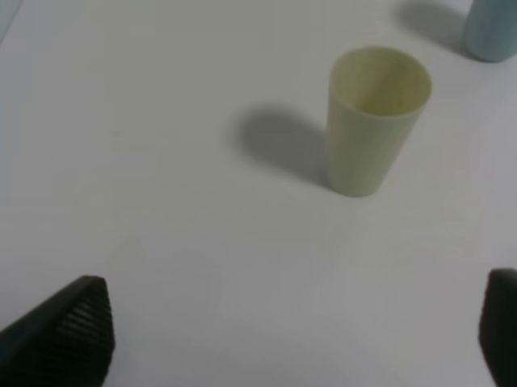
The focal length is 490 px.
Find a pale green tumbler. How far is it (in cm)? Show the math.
Pixel: (380, 84)
Opposite edges: (373, 192), (383, 48)
Apparent size = sqrt((383 - 373)**2 + (192 - 48)**2) = 144 px
Real size ~ 10.7 cm
Depth = focal length * real size / apparent size = 490 * 10.7 / 144 = 36.4 cm
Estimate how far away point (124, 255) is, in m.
0.334
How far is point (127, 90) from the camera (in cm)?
43.9
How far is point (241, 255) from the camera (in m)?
0.338
